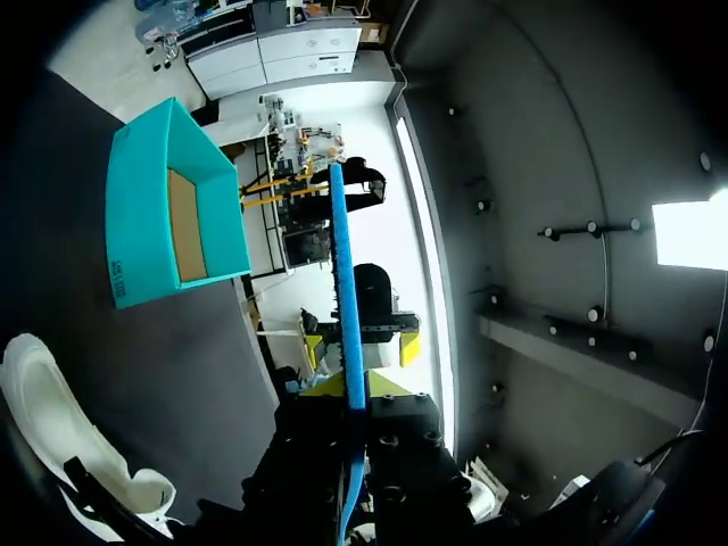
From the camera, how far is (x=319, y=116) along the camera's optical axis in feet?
9.558

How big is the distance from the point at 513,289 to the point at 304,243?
260.9cm

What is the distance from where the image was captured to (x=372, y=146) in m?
3.117

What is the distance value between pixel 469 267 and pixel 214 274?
3149mm

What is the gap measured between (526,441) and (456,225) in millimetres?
3457

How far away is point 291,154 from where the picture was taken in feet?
8.936

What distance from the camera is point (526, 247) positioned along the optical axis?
2247 millimetres

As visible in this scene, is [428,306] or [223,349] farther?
[428,306]

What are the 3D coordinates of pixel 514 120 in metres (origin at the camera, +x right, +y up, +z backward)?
(1.628, 1.692, -1.749)

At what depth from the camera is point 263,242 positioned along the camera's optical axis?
9.494 feet

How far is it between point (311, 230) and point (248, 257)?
208.2 centimetres

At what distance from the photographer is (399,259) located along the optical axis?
325.2 centimetres

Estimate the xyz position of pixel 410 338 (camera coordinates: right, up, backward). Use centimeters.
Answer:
(5.0, -6.2, -24.1)

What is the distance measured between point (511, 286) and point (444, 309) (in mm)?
973

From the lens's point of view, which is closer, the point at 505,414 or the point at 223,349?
the point at 223,349

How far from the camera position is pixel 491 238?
111.43 inches

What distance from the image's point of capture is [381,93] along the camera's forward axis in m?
2.779

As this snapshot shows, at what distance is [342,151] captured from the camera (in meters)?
3.033

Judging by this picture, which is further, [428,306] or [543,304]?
[428,306]

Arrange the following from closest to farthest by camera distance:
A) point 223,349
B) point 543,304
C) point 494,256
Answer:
point 223,349, point 543,304, point 494,256

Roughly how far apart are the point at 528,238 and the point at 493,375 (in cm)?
229.6

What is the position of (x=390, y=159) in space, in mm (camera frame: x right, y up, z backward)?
(422, 1735, -3186)

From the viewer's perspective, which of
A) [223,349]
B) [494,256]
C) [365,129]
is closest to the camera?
[223,349]
